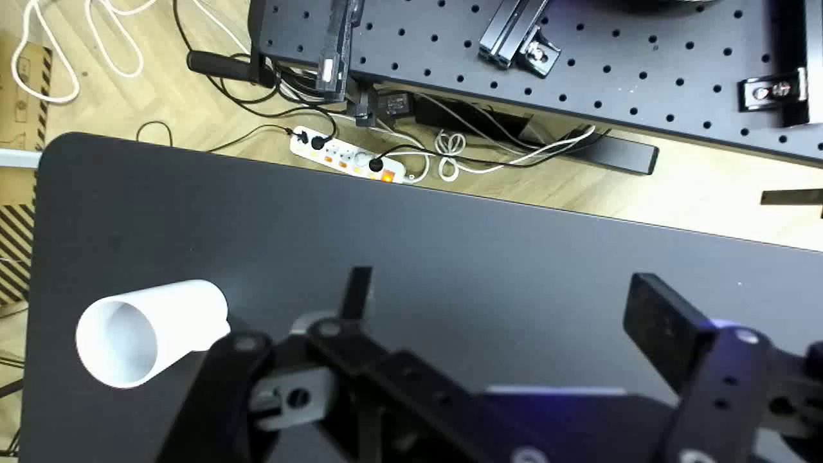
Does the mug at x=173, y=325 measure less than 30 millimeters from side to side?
No.
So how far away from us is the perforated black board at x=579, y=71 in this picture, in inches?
Approximately 18.2 inches.
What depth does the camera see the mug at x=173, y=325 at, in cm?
Somewhere near 45.9 centimeters.
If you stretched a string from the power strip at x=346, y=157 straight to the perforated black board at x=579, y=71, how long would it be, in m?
Best guess: 0.942 meters.
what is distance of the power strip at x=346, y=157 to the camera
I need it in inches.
The depth is 52.5 inches.
